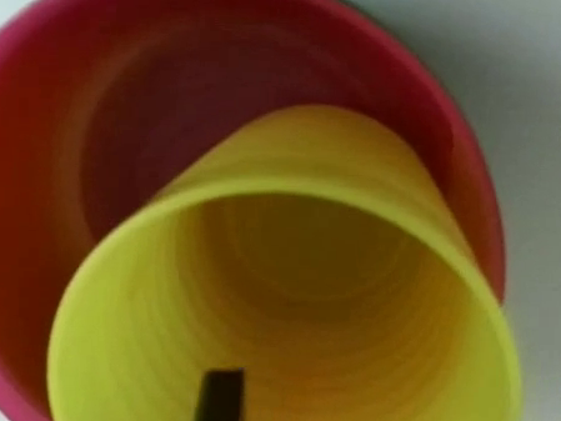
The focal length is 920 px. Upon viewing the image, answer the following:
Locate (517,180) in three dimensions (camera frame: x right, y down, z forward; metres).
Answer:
(0.057, -0.007, 0.224)

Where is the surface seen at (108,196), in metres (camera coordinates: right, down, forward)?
(-0.043, -0.003, 0.228)

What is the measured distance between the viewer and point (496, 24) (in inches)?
8.35

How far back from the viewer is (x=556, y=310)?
23.4 cm

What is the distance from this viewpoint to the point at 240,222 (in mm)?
224

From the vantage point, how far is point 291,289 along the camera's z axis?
0.227 meters

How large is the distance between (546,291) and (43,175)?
12.7 centimetres

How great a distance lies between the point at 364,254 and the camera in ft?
0.733

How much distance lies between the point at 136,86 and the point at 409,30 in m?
0.065

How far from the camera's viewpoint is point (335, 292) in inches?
8.89

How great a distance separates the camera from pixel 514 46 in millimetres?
213

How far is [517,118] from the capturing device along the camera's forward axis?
219 mm

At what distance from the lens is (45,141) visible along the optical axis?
20.9cm

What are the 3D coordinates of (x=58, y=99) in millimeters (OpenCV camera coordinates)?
(-49, -24, 206)
